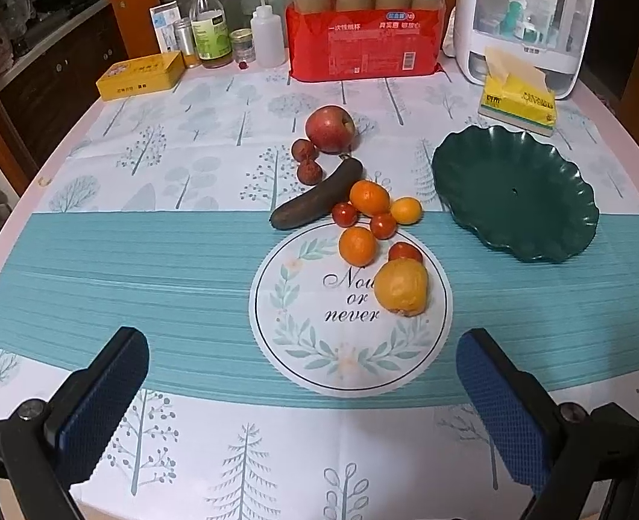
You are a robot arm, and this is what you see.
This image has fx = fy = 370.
The distance between the camera and the point at (311, 342) comes out to 0.342 metres.
The distance between the camera and the point at (284, 106) comes out to 0.579 metres.
The distance between the camera and the point at (373, 423) comes out to 0.295 metres.
The distance between the camera and the point at (222, 133) comes out to 0.541 metres.
